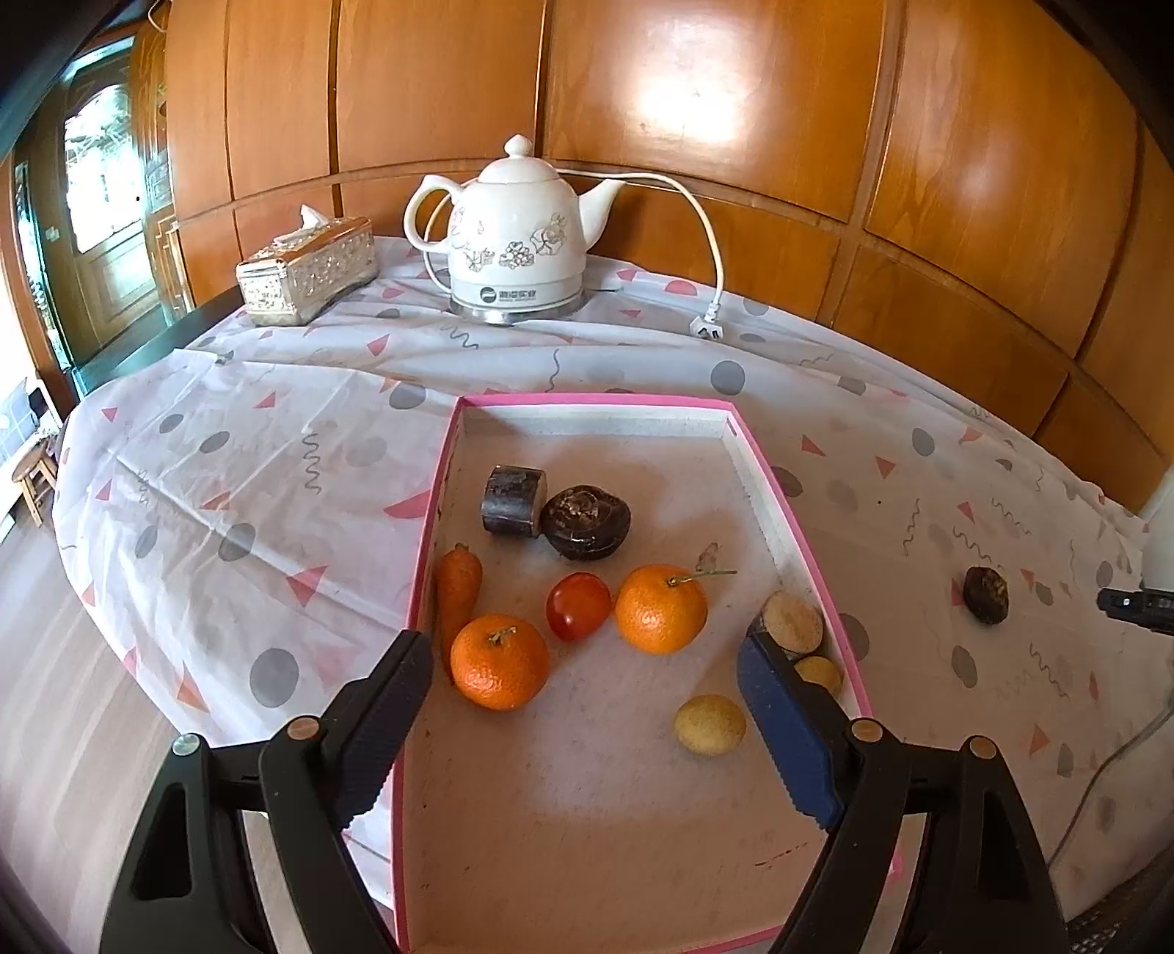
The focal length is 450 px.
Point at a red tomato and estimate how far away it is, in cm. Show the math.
Position in the image: (577, 604)
Edge pixels: (549, 624), (606, 587)
Span in the image = sqrt((606 - 549)^2 + (624 - 587)^2) = 68 px
Physical span ≈ 3.0 cm
Distance from the camera = focal length * physical span / span in the image = 450 * 3.0 / 68 = 19.9 cm
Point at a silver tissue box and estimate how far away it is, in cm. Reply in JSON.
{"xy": [303, 269], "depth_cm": 40.5}
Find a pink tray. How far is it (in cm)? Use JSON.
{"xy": [560, 823], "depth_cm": 14.6}
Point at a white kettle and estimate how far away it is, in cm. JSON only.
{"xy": [519, 240], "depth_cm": 36.9}
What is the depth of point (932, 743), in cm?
16.7
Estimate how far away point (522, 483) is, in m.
0.220
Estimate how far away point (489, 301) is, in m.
0.420
